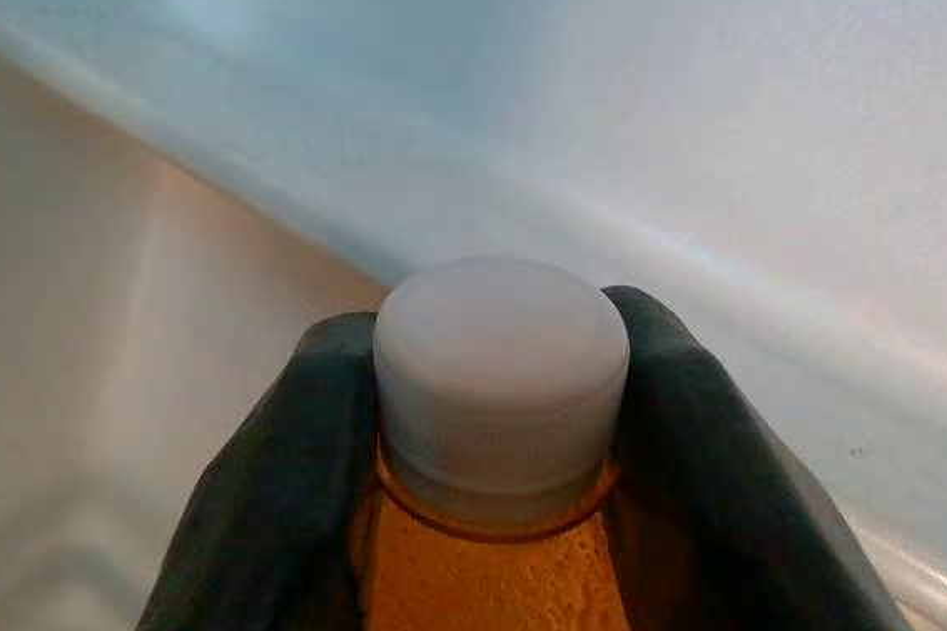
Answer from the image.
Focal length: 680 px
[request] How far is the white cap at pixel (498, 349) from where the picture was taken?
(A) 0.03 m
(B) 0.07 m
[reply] (B)
